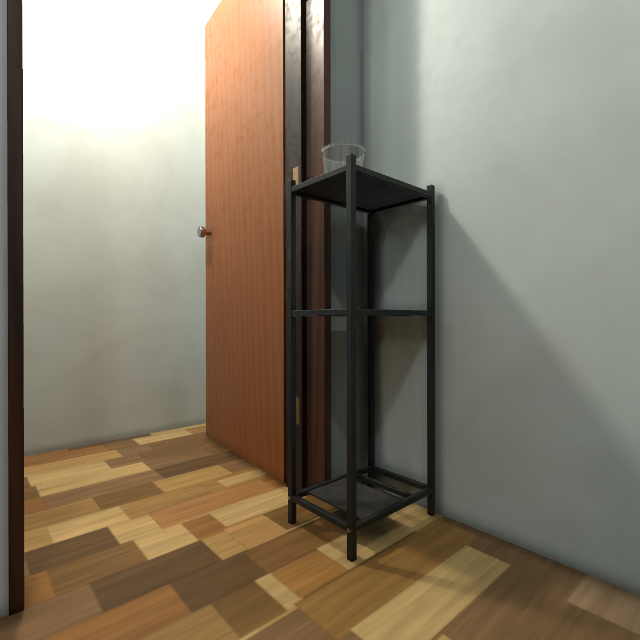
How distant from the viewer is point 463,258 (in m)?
1.147

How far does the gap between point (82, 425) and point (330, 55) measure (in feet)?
6.062

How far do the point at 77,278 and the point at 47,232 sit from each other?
0.227 metres

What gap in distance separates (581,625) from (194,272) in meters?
2.066

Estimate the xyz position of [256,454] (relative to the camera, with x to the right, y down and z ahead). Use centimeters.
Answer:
(-24.8, 52.4, 157.4)

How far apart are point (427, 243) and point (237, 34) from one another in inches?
50.62

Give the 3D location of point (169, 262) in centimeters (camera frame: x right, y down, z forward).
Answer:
(-79.7, -30.5, 213.8)

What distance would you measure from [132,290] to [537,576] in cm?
194.5

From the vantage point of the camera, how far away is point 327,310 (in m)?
1.029

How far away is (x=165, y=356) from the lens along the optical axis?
2.124 meters

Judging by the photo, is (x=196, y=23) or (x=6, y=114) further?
(x=196, y=23)

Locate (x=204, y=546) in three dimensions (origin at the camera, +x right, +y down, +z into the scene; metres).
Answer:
(-0.296, 0.581, 1.036)

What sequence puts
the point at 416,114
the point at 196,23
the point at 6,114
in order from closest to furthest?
the point at 6,114
the point at 416,114
the point at 196,23

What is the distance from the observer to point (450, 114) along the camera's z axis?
1.177 metres

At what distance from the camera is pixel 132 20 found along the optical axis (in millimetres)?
2016

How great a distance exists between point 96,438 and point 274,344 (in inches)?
43.47

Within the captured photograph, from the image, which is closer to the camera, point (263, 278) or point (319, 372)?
point (319, 372)

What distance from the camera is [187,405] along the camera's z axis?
2.203 m

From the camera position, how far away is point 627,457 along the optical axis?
865 mm

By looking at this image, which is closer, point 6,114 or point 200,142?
point 6,114

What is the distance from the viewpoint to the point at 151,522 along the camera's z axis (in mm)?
1160

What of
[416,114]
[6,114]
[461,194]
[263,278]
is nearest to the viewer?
[6,114]

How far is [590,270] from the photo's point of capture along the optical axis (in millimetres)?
915
